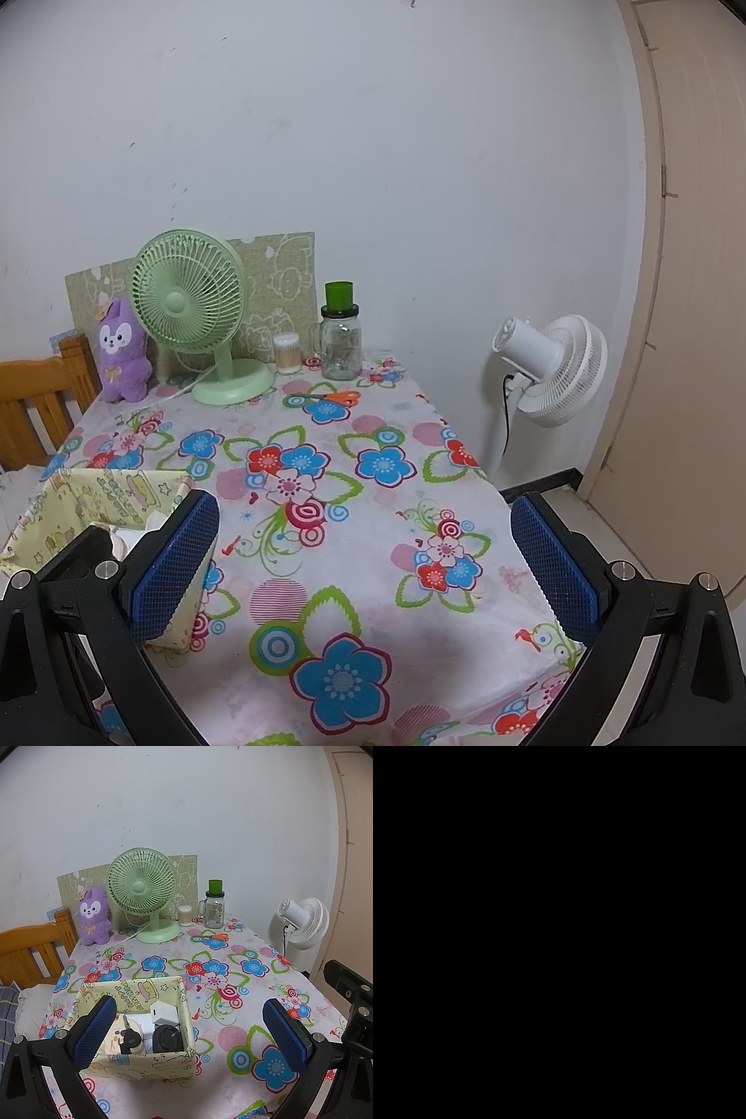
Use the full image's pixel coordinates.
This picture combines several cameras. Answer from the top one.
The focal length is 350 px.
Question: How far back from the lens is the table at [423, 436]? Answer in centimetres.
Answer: 52 centimetres

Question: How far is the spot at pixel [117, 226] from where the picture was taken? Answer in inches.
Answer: 22 inches

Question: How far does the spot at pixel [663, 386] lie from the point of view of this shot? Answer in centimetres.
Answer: 86 centimetres

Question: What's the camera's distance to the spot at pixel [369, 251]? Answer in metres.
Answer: 0.74 metres

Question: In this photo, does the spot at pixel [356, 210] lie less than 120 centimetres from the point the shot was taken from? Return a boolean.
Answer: true

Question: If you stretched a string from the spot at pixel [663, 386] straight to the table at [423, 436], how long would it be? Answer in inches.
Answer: 37 inches

